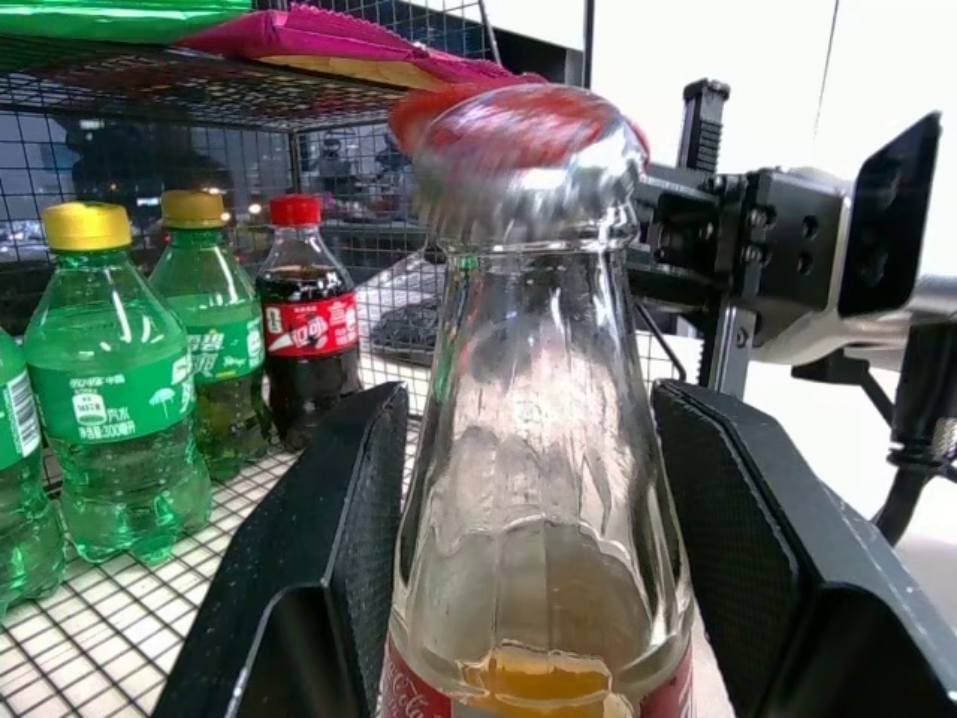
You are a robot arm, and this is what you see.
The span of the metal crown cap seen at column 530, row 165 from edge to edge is 33 mm.
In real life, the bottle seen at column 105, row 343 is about 168 mm long.
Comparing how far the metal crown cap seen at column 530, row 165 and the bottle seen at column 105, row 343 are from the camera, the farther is the bottle.
